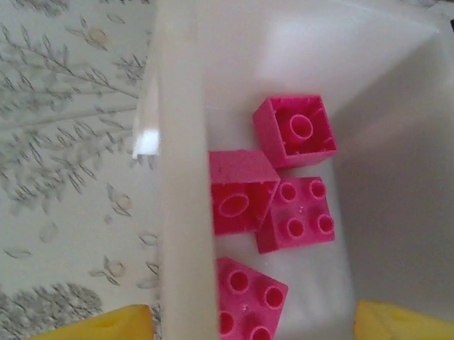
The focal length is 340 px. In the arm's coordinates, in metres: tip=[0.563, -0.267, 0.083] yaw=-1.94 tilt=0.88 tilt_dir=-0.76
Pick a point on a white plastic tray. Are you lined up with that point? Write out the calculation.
White plastic tray: at (176, 249)
Where the gripper would land if lowered straight down: (214, 318)
Offset right in the picture ≈ -0.027 m
Offset up in the picture ≈ 0.014 m
Picture right, in the arm's axes = (cos(yaw), sin(yaw)) = (cos(-1.94), sin(-1.94)) = (-0.361, -0.933)
Picture up, in the arm's axes = (-sin(yaw), cos(yaw)) = (0.933, -0.361)
Move = offset right · picture right + offset up · picture up = -0.027 · (-0.361, -0.933) + 0.014 · (0.933, -0.361) = (0.023, 0.020) m
New position = tip + move = (0.563, -0.267) + (0.023, 0.020) = (0.586, -0.247) m
Distance to move = √(0.023² + 0.020²) = 0.030 m
Lined up (within 0.02 m)? 0.030 ≥ 0.02, so no
